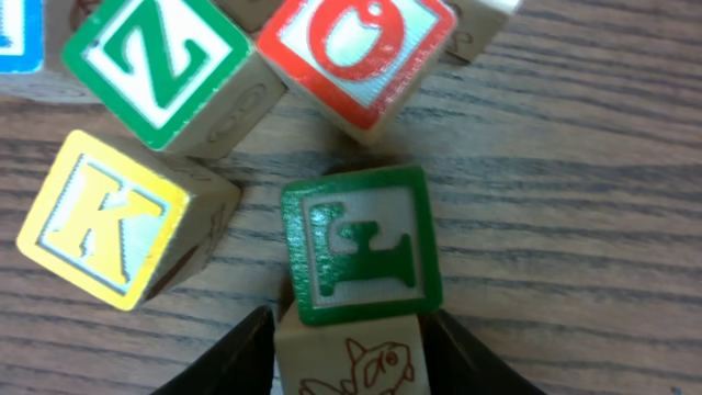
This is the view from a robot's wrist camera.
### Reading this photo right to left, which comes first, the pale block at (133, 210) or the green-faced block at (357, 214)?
the green-faced block

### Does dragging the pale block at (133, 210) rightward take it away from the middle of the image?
no

